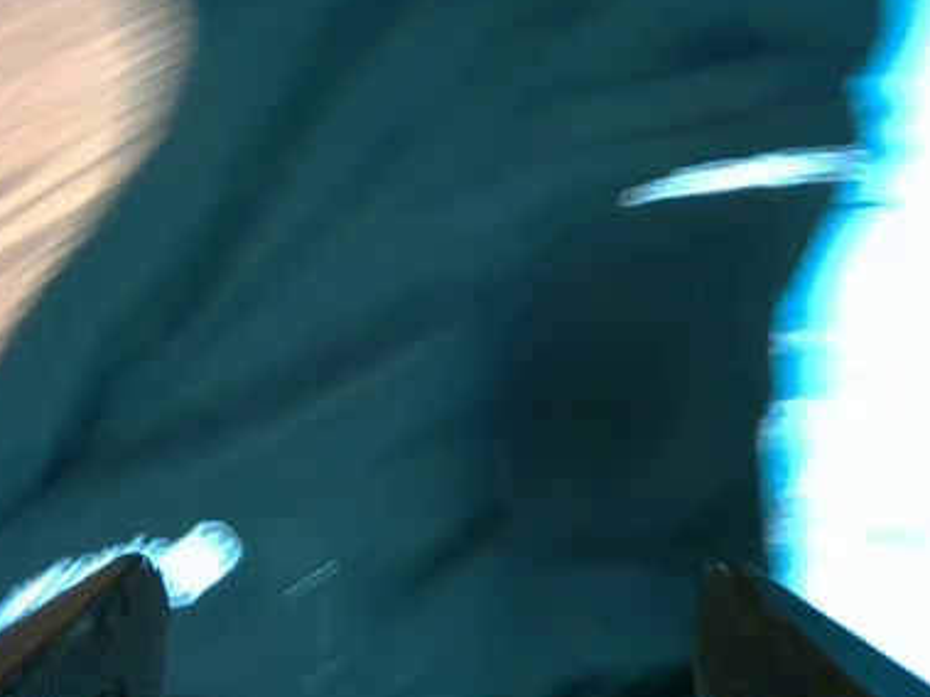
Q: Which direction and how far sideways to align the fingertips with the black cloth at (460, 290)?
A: The left/right gap between the gripper fingers and the black cloth at (460, 290) measures 0.4 inches to the right.
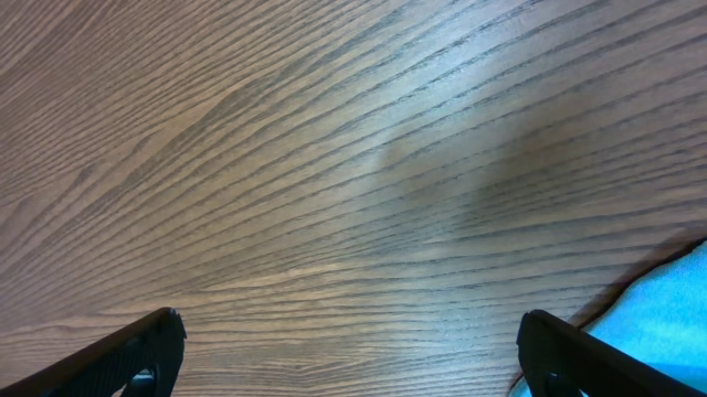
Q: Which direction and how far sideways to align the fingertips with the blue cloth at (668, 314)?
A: The left/right gap between the gripper fingers and the blue cloth at (668, 314) measures 5.8 inches to the right.
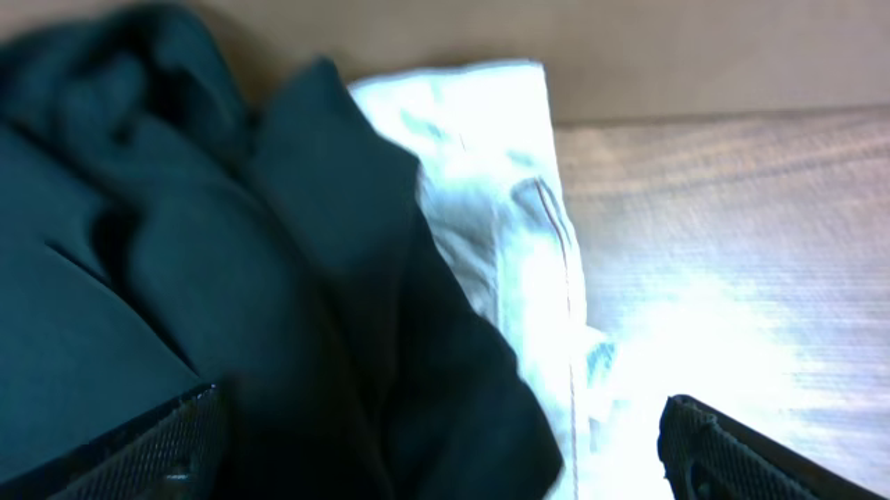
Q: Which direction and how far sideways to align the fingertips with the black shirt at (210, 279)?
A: The left/right gap between the gripper fingers and the black shirt at (210, 279) measures 2.9 inches to the left.
